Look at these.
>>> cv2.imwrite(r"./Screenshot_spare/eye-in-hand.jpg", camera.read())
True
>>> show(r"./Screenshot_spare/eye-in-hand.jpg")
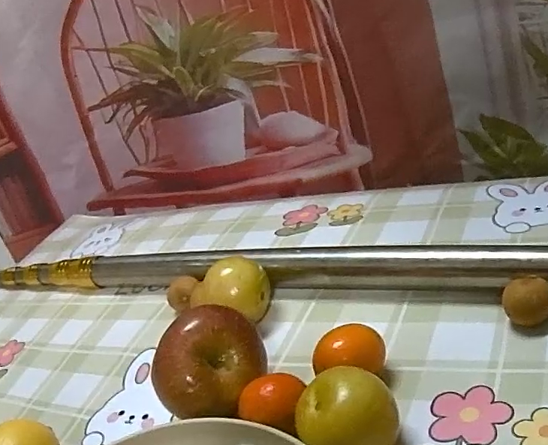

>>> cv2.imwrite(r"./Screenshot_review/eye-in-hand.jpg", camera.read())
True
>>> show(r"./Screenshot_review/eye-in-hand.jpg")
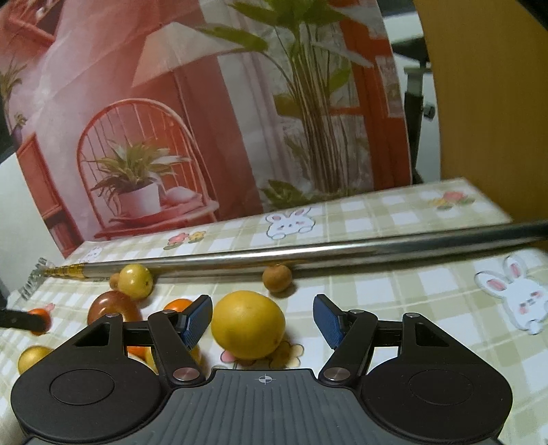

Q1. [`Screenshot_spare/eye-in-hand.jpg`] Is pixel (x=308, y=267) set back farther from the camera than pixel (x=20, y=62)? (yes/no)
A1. No.

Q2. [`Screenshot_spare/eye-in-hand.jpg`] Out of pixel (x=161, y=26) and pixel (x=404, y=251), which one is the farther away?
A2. Pixel (x=161, y=26).

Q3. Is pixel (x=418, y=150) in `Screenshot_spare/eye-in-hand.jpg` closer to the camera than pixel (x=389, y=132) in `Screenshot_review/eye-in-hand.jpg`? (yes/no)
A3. No.

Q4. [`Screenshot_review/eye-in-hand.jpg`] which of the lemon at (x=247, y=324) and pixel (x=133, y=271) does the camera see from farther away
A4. Pixel (x=133, y=271).

